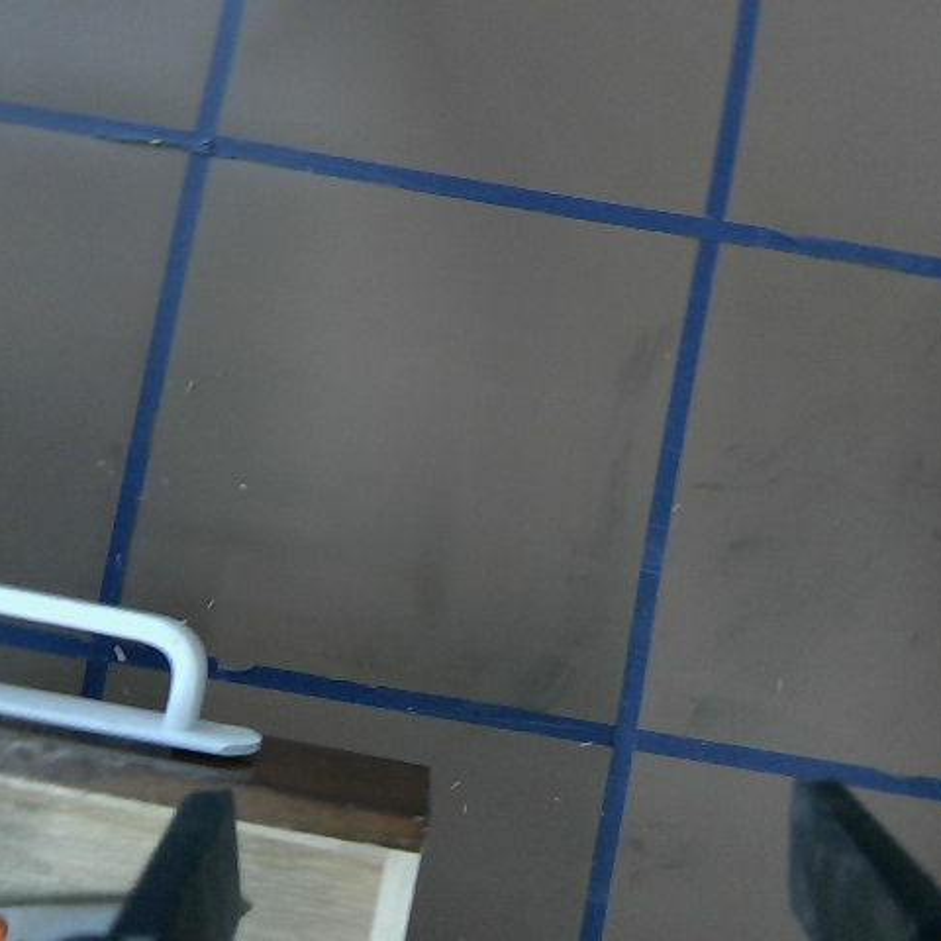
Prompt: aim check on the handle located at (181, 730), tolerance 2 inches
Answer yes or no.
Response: no

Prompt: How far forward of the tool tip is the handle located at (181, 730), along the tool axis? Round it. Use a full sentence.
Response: The approach depth from the fingertips to the handle located at (181, 730) is about 10 centimetres.

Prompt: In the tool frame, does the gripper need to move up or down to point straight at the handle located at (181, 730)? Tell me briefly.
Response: Move the gripper down.

